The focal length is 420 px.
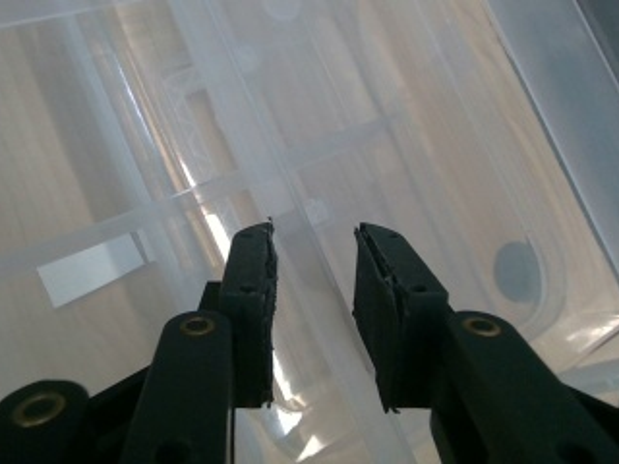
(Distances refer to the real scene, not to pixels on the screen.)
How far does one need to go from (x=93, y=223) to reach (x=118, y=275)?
3.3cm

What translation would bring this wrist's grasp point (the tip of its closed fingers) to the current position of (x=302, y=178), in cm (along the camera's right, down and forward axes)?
(-0.6, -4.5, 17.8)

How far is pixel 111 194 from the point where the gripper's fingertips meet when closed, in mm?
179

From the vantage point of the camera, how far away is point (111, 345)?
0.728ft

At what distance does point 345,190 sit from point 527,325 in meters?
0.179

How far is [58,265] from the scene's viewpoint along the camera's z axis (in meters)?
0.220

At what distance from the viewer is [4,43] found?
229 mm

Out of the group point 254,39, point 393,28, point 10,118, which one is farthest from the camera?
point 393,28

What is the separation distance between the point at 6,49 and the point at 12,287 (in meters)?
0.138

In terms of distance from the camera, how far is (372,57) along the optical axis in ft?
1.079

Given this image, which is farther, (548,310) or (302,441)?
(548,310)

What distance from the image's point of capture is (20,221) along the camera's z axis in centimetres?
21.7

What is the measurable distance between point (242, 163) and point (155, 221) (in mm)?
68

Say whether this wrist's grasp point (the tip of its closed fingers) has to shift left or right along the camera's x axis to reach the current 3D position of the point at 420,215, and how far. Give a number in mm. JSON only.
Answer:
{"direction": "right", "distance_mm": 81}

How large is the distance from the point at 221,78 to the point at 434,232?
18.9 cm

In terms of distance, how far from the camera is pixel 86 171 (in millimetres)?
240

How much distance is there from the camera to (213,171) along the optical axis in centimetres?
26.8

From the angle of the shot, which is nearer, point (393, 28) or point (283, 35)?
point (283, 35)

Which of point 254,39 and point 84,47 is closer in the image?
point 84,47

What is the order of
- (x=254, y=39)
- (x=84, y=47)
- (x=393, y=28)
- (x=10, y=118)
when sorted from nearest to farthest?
(x=10, y=118), (x=84, y=47), (x=254, y=39), (x=393, y=28)

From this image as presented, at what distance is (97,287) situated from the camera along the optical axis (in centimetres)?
22.5

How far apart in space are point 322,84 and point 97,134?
16.0 centimetres

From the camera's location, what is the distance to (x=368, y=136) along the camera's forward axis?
31.8 cm

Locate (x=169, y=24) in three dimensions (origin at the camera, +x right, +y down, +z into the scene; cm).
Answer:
(-9.4, -13.9, 27.3)

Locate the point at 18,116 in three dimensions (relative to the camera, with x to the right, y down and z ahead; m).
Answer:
(-0.166, -0.066, 0.226)

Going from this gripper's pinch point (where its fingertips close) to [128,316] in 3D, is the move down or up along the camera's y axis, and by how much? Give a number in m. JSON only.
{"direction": "down", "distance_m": 0.039}

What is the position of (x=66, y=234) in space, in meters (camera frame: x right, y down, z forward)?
(-0.135, 0.002, 0.224)
